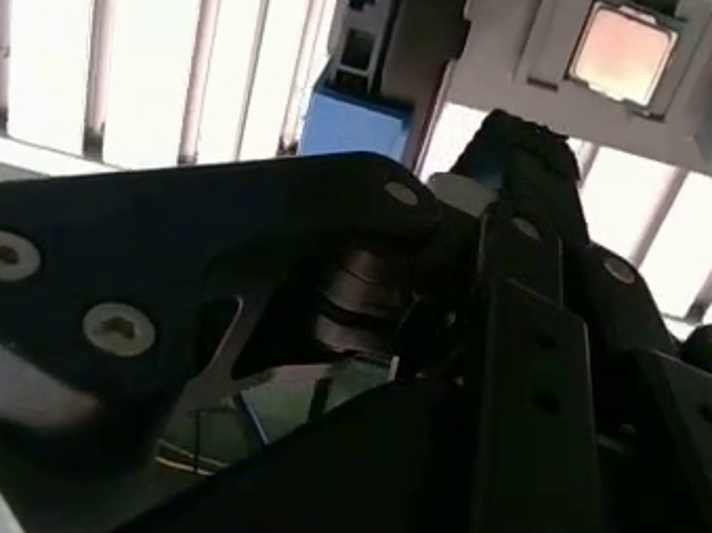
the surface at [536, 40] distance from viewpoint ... 11.6 inches
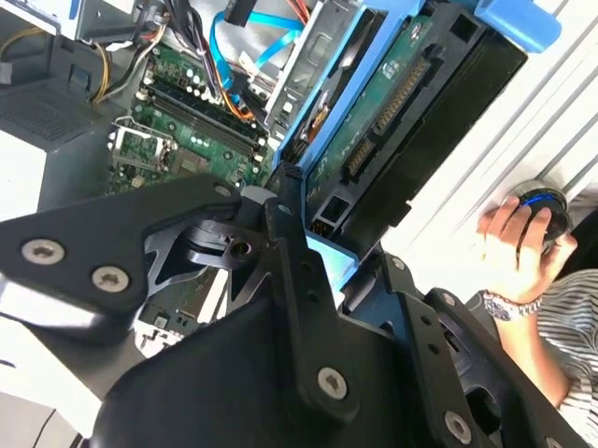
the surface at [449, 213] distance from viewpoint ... 19.5 inches
